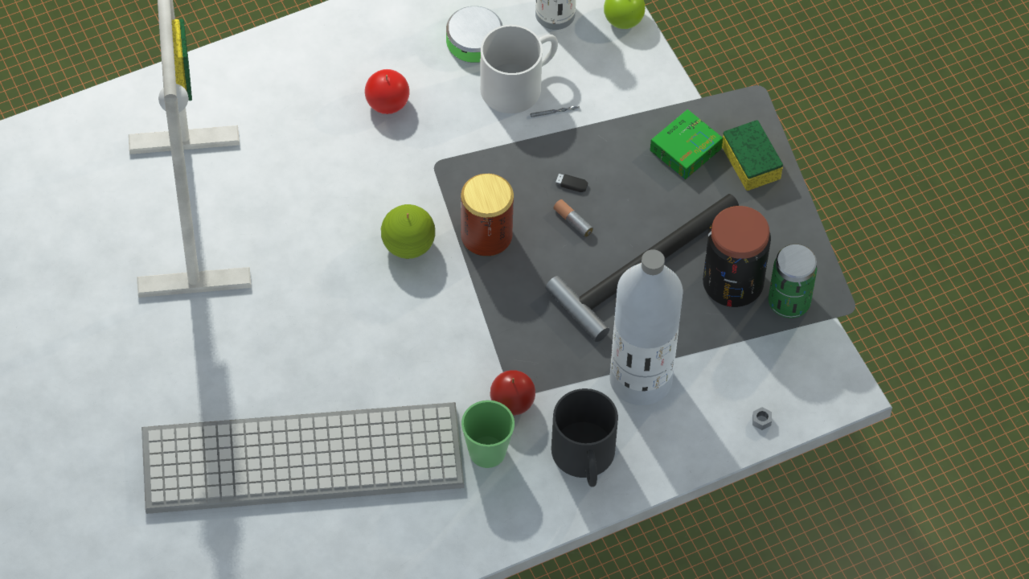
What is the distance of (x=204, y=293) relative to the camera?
451.8 centimetres

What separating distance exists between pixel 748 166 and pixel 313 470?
786mm

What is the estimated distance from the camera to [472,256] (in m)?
4.559

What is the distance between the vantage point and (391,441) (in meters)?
4.379

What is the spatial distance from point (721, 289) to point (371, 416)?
0.525 metres

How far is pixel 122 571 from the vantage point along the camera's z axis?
4.286m

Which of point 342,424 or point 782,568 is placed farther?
point 782,568

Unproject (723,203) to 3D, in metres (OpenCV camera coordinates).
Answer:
(0.301, -0.123, 4.583)

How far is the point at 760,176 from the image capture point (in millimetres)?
4604

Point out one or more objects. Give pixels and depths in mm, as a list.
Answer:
- keyboard (301,457): 4366 mm
- hammer (608,285): 4507 mm

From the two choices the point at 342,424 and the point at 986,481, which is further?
the point at 986,481

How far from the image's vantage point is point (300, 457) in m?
4.362

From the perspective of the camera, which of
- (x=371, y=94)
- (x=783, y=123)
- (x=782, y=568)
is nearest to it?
(x=371, y=94)

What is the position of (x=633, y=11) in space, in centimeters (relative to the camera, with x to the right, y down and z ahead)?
(17.7, -41.2, 473.4)

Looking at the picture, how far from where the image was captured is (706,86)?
5.782m

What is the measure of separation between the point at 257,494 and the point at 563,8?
90.5 cm

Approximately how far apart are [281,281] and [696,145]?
635 mm

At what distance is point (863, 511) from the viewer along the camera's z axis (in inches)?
209.82
